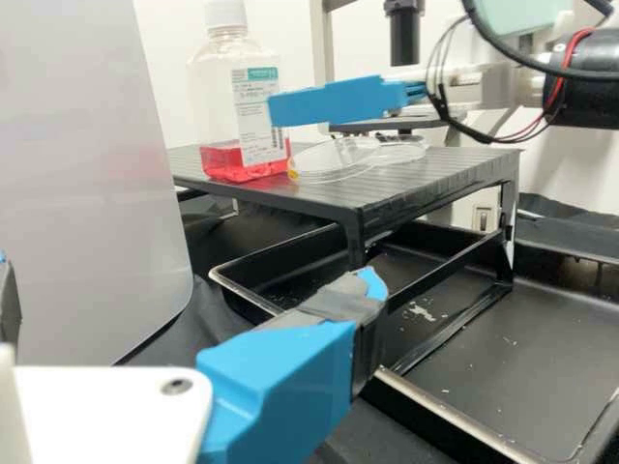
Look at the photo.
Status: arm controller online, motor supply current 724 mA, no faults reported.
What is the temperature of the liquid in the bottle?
Can't tell from the photo
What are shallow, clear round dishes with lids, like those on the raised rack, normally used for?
Growing cell cultures
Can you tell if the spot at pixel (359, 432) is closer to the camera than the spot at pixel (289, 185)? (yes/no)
yes
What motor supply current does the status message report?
724 mA
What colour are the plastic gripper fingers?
Blue
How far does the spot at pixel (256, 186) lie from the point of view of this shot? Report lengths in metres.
0.408
